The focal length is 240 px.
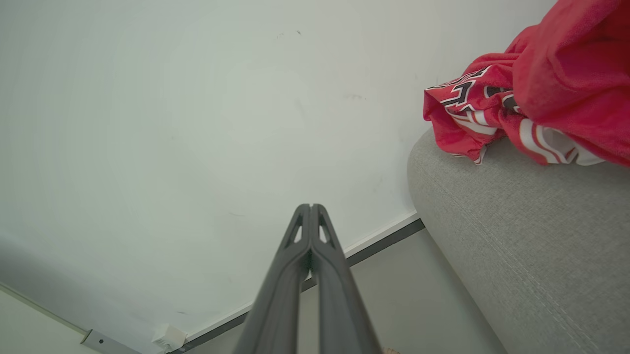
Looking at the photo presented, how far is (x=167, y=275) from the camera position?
2.595ft

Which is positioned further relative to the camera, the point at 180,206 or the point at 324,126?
the point at 180,206

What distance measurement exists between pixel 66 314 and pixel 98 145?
79.1cm

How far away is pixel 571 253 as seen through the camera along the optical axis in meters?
0.175

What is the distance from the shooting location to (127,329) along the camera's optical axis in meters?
0.942

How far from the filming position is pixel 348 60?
0.486 meters

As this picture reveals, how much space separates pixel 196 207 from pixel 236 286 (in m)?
0.332

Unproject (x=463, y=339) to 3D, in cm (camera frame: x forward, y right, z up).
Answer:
(46.2, 30.1, -28.6)

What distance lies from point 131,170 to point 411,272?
0.769m

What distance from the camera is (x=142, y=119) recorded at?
53.5 centimetres

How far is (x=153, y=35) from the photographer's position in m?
0.454

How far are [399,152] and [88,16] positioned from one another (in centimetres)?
70.4

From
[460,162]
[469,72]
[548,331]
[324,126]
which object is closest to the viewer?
[548,331]

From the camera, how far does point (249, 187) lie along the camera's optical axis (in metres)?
0.631

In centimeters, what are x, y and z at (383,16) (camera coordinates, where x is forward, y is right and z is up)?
(44.8, 13.6, 34.3)

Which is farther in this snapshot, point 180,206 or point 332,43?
point 180,206

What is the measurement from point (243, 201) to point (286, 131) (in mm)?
229

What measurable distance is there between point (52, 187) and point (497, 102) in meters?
0.962

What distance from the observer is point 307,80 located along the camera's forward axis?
50.4 cm

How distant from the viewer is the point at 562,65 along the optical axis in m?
0.141

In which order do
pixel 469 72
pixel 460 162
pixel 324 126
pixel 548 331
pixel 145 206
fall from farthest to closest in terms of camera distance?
pixel 145 206 > pixel 324 126 > pixel 460 162 > pixel 469 72 > pixel 548 331

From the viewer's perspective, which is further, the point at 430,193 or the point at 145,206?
the point at 145,206

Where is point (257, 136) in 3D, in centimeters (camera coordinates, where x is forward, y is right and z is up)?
(56.3, -12.9, 13.9)
